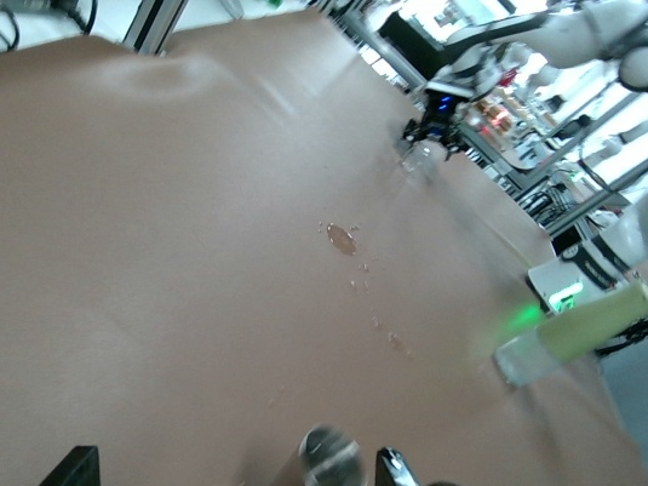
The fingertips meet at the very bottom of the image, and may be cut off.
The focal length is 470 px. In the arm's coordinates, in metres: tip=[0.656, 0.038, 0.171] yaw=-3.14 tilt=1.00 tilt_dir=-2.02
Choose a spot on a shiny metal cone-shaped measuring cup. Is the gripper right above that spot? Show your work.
Shiny metal cone-shaped measuring cup: pixel (325, 473)
Going straight down, the gripper lands: below the picture
Error right in the picture: about 0.110 m
Error up in the picture: about 0.056 m
Picture right, in the arm's axes = (cos(yaw), sin(yaw)) = (cos(-3.14), sin(-3.14)) = (-1.000, -0.002)
Picture up, in the arm's axes = (-sin(yaw), cos(yaw)) = (0.002, -1.000)
Move = error right * picture right + error up * picture up = 0.110 * (-1.000, -0.002) + 0.056 * (0.002, -1.000) = (-0.110, -0.056) m
Goal = tip + move = (0.656, 0.038) + (-0.110, -0.056) = (0.546, -0.018) m
Length of the move = sqrt((-0.110)^2 + (-0.056)^2) = 0.123 m
Lined up (within 0.02 m)? 0.123 >= 0.02, so no
